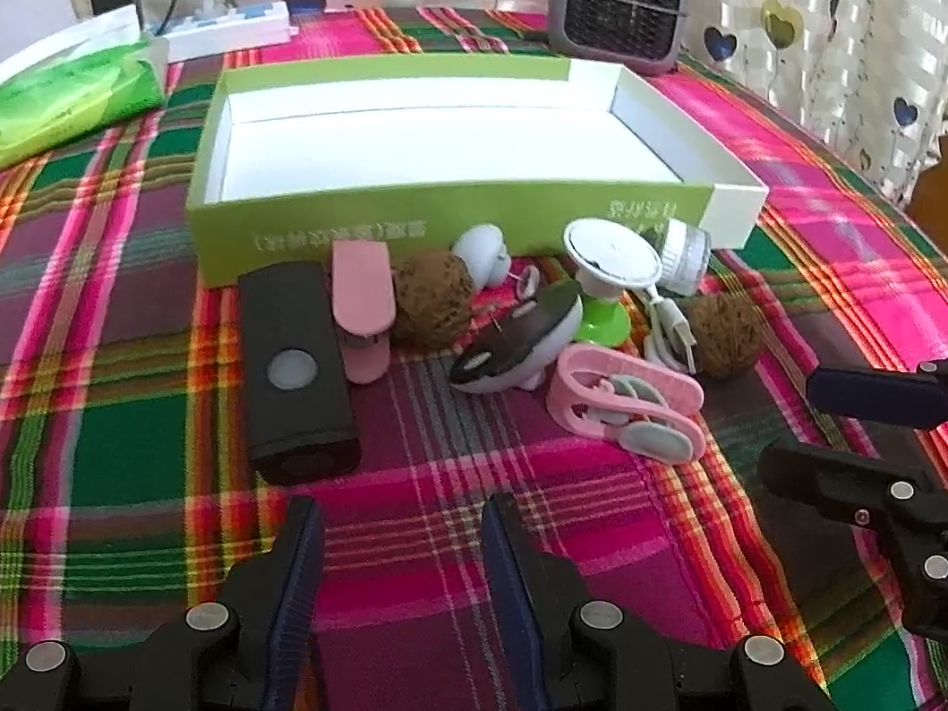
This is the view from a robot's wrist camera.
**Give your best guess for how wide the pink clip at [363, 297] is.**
18 mm.

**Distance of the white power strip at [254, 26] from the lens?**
388 mm.

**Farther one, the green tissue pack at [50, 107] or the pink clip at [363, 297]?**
The green tissue pack.

